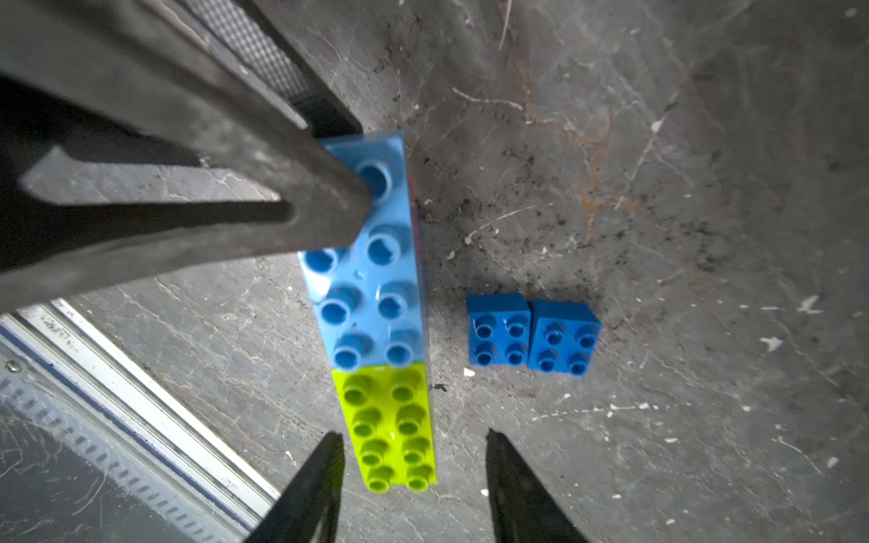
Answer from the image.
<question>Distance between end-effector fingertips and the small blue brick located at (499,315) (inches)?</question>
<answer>3.1 inches</answer>
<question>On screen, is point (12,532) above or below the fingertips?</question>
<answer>below</answer>
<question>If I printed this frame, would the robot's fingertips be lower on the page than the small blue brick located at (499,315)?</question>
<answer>yes</answer>
